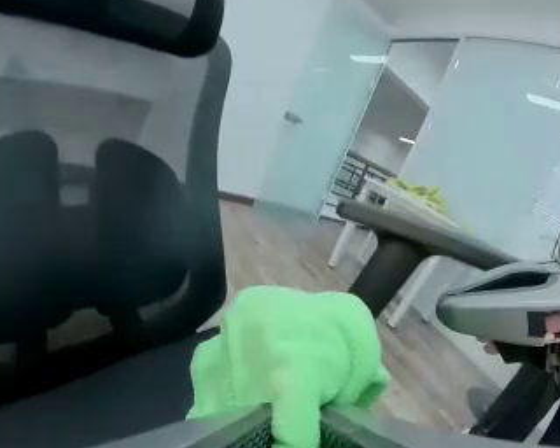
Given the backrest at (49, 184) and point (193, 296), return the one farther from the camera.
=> Point (193, 296)
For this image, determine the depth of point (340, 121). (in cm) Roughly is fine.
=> ~285 cm
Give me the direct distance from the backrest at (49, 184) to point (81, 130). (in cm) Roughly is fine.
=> ~8 cm
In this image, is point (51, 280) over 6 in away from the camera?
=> Yes
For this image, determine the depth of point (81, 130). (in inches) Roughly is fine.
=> ~12 in
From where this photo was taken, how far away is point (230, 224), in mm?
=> ~2129 mm
